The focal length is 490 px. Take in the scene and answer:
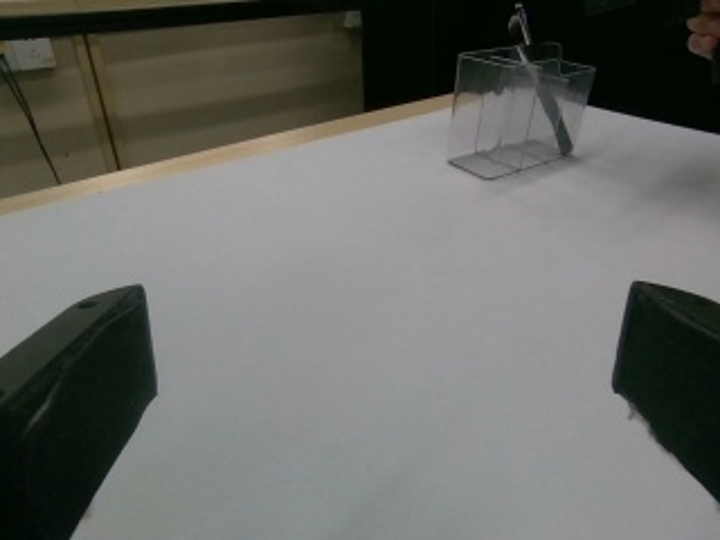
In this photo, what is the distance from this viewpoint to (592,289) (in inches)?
12.41

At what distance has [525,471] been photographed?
0.669 ft

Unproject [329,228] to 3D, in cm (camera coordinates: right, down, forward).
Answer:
(-2.4, -3.2, 37.0)

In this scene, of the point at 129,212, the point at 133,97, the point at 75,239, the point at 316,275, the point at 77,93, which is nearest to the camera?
the point at 316,275

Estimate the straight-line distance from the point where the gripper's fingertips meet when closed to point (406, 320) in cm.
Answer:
17.3

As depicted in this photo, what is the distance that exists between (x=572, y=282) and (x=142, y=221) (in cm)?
31.3

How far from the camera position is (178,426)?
0.705 feet

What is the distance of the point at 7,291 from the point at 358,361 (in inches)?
8.93

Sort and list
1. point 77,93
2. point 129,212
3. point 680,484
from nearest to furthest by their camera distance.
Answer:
point 680,484 < point 129,212 < point 77,93

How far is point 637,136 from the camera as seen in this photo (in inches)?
22.28

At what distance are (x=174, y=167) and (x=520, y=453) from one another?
1.483 ft

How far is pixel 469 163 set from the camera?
1.530 ft

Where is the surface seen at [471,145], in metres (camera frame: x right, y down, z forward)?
(0.102, -0.115, 0.456)

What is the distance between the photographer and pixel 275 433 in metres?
0.214

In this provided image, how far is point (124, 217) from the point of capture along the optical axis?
0.376 metres

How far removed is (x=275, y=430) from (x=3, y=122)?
140.0cm

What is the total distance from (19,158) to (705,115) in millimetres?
1581

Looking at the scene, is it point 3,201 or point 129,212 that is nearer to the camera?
point 129,212

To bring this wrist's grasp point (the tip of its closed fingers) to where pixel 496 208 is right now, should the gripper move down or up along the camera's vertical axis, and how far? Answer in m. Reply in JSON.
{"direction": "up", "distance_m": 0.057}

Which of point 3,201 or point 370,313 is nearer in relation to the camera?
point 370,313

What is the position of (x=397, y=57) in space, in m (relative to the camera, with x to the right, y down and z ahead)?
(0.107, -0.621, 1.426)

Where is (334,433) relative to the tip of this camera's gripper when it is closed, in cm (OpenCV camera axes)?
(-1.6, 6.6, 10.3)

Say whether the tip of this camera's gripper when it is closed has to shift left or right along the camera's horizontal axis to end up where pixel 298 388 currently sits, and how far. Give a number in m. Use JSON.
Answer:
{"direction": "left", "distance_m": 0.035}

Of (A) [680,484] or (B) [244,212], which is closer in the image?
(A) [680,484]

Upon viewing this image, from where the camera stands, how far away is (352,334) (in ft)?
0.891

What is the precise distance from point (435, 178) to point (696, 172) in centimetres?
25.5

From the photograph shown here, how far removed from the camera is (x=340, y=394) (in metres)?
0.235
